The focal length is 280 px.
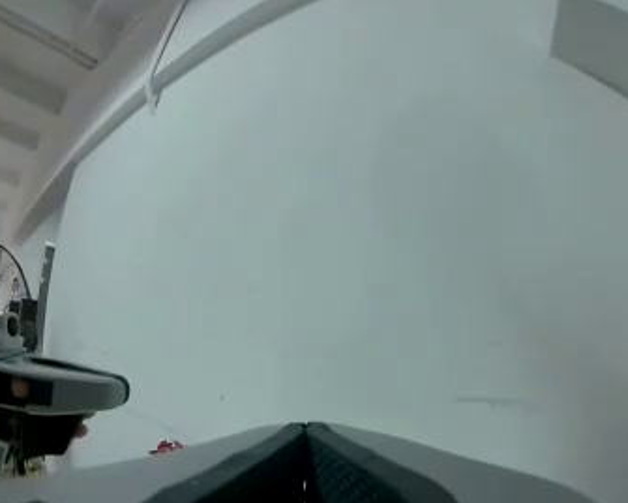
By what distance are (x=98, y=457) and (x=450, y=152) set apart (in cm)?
136.4

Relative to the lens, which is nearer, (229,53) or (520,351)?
(520,351)

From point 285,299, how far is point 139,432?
23.91 inches

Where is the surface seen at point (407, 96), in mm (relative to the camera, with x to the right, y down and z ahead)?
(180, -303, 515)

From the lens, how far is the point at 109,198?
3.474 ft

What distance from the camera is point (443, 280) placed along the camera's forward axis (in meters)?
0.395

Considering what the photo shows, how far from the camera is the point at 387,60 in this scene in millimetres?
564

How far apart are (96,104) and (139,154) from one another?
106.5 cm

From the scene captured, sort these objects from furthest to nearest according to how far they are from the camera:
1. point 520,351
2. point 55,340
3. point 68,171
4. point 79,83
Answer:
point 79,83 > point 68,171 > point 55,340 > point 520,351

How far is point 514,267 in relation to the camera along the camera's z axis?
1.158 feet

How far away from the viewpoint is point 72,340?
988 mm

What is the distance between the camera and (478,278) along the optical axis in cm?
37.2

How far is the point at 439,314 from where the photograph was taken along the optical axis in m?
0.384

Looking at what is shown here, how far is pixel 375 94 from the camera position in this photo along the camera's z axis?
551mm

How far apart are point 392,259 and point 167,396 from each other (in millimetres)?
614

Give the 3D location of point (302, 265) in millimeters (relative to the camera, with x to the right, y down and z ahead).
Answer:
(-20, 25, 516)

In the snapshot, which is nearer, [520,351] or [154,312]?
[520,351]

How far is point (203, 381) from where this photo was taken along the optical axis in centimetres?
55.3

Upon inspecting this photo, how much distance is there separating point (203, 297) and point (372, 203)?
42.1 cm

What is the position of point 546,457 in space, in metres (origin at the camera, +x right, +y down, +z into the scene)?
(0.312, 0.258, 0.253)

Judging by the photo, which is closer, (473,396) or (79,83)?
(473,396)

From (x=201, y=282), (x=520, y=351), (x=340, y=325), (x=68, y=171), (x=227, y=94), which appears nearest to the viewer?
(x=520, y=351)

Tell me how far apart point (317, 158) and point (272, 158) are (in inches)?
4.65
